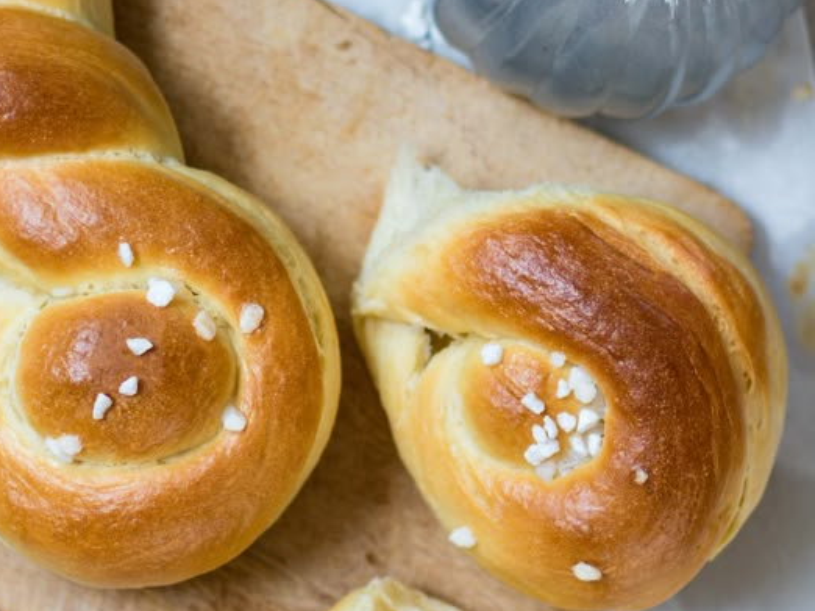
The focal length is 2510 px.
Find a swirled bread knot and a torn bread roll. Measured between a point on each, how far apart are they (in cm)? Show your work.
Swirled bread knot: pixel (78, 255), depth ≈ 49.7 cm
Torn bread roll: pixel (570, 382), depth ≈ 49.9 cm
Offset across the image ≈ 10.1 cm
Depth offset = 49.9 − 49.7 = 0.2 cm
Total distance = √(offset across the image² + depth offset²) = √(10.1² + 0.2²) = 10.1 cm
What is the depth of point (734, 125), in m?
0.555
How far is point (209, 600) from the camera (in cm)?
53.3
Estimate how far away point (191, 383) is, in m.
0.496
